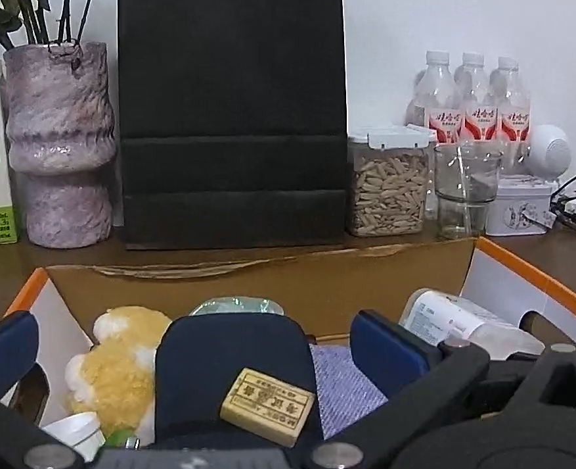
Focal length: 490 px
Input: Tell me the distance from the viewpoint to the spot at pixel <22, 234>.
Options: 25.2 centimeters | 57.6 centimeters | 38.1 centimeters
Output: 57.6 centimeters
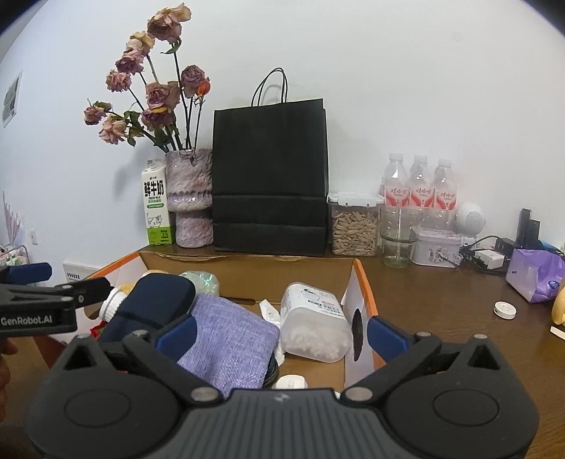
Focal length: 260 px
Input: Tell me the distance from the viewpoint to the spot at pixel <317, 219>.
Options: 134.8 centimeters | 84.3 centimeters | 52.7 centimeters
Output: 52.7 centimeters
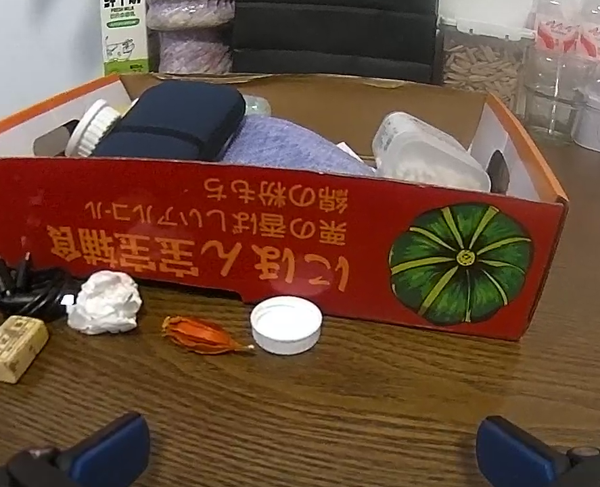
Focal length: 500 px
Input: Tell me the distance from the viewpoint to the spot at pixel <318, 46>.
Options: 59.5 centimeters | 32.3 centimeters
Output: 59.5 centimeters
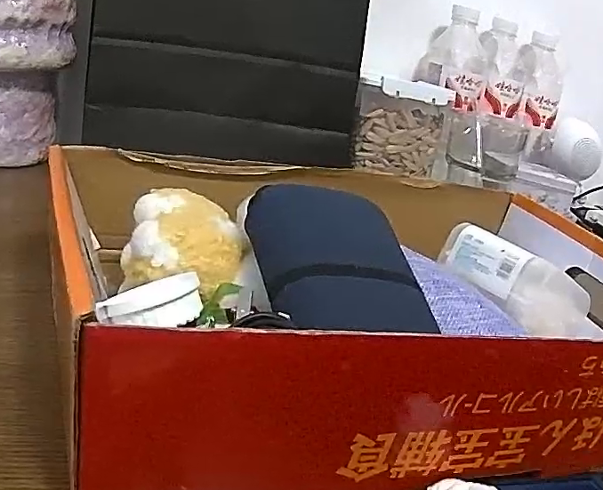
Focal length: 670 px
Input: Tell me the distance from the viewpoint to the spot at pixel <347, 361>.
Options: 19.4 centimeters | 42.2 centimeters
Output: 19.4 centimeters
